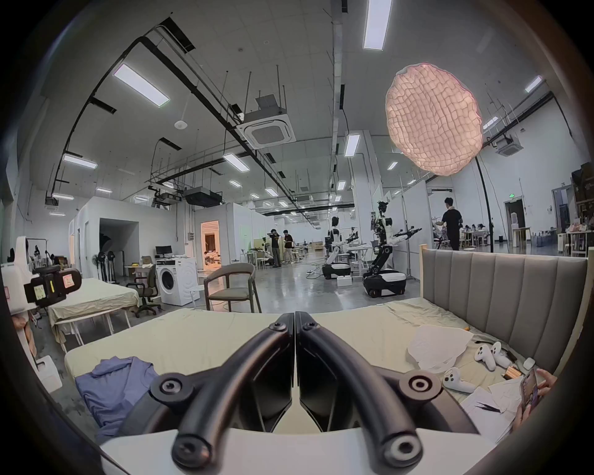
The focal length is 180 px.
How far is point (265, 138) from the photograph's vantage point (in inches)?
133.39

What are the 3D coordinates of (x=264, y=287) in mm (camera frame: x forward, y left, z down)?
(4021, 784, 1182)

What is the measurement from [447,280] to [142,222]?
888.5cm

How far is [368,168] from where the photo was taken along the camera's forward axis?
598.8 cm

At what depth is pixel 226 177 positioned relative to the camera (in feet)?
27.035

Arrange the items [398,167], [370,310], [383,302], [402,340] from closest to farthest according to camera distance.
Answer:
[402,340] < [370,310] < [383,302] < [398,167]

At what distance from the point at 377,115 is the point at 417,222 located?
4607 millimetres

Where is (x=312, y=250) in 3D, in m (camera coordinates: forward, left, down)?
(7.764, -0.676, 0.562)

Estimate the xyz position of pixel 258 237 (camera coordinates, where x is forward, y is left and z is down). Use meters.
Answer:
(8.206, 1.831, -0.045)

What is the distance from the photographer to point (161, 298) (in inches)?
101.81

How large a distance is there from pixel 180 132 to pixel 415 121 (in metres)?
7.016

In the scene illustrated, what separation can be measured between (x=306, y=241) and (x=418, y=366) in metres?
7.700

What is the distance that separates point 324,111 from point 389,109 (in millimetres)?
4949

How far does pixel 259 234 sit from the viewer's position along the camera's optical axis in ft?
26.959

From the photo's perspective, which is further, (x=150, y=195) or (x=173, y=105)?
(x=150, y=195)

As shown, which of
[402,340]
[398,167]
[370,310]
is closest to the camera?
[402,340]

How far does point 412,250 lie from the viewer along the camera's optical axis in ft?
9.911

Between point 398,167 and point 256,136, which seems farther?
point 398,167

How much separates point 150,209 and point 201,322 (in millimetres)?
7931

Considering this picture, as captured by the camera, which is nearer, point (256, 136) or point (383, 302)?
point (383, 302)

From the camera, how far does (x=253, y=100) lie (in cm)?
413.6

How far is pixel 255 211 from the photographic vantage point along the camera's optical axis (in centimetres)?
819.5

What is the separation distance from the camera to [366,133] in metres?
5.930
